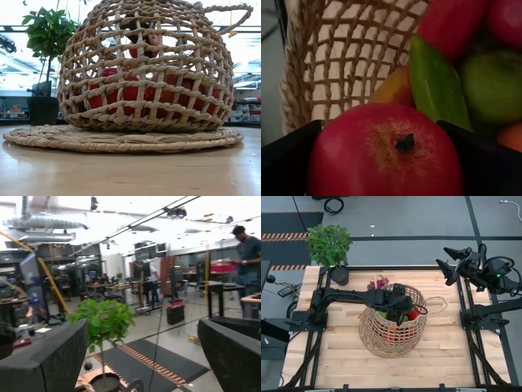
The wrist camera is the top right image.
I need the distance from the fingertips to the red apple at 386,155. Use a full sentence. The distance from the fingertips to the red apple at 386,155 is 0.042 m.
